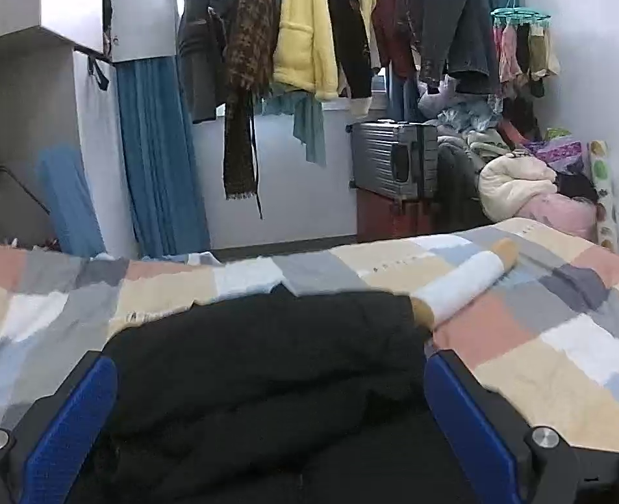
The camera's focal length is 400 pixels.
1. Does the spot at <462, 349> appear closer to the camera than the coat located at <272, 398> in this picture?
no
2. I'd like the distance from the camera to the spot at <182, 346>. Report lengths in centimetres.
It's about 45.3 cm away.
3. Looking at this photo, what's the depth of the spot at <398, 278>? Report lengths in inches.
It's about 36.4 in away.
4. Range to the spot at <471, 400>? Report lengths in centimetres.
Estimated at 8.8 cm.
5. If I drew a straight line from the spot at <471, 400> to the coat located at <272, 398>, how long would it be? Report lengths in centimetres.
Best guess: 36.3 cm.
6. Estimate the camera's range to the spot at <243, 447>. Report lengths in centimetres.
37.8 cm.
